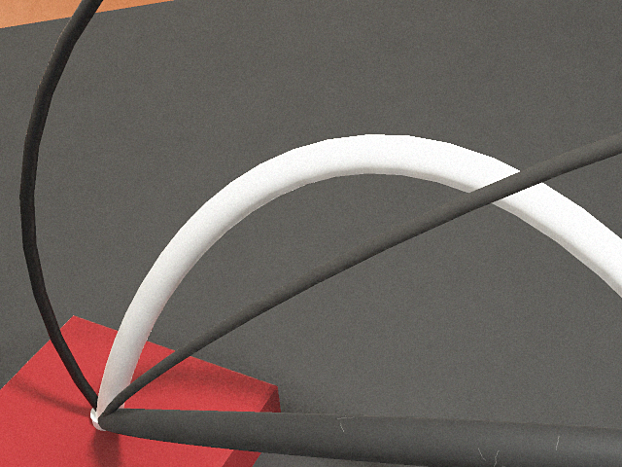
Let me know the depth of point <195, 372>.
16.6 in
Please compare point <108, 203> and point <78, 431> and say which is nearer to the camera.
point <78, 431>
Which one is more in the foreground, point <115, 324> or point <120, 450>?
point <120, 450>
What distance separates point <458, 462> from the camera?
7.3 in
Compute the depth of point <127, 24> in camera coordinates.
31.0 in
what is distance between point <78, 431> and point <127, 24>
18.8 in
